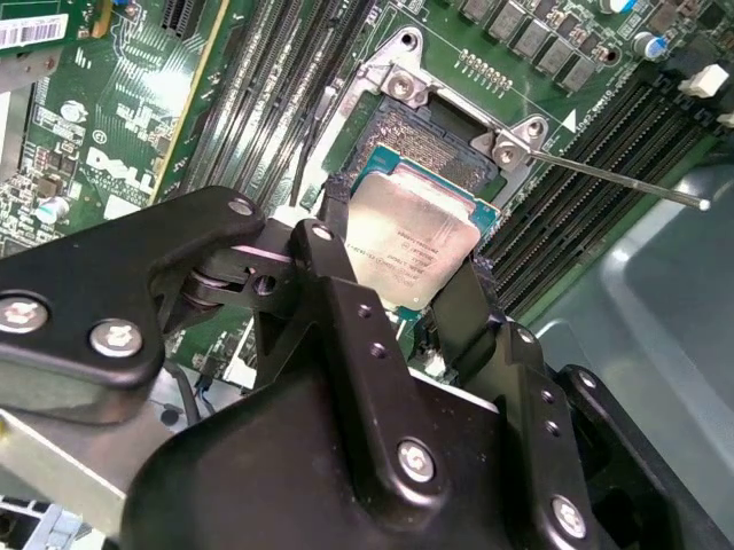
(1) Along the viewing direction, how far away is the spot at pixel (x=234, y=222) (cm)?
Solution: Around 9.9 cm
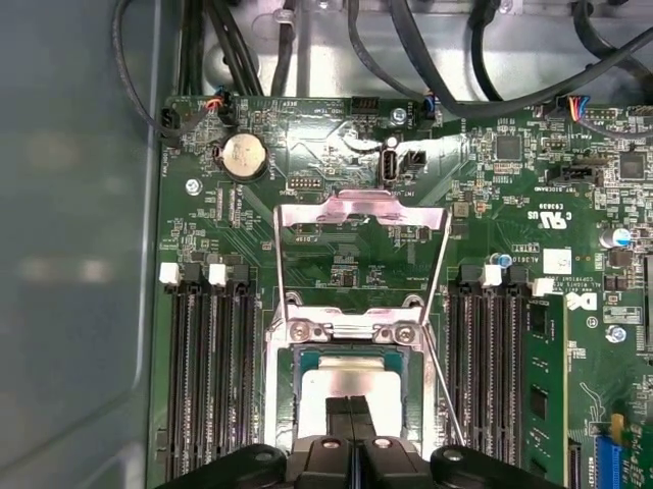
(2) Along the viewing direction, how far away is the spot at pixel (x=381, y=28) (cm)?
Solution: Around 20.6 cm
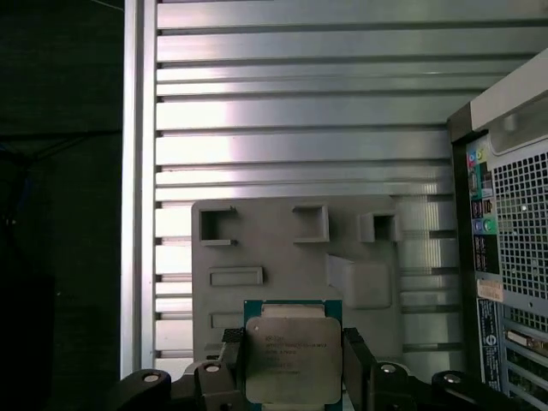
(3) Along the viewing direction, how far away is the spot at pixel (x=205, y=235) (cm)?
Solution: Around 33.8 cm
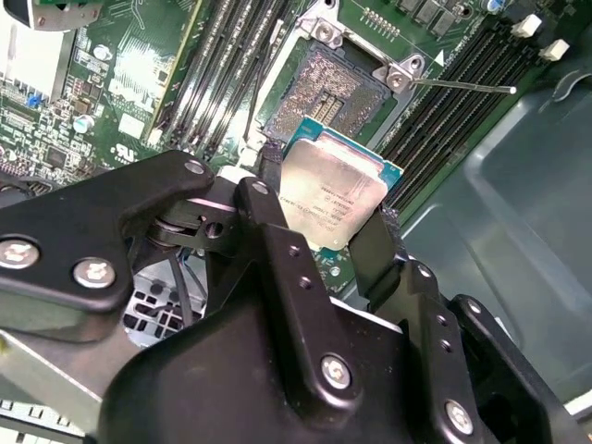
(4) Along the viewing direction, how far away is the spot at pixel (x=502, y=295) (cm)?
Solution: Around 16.4 cm
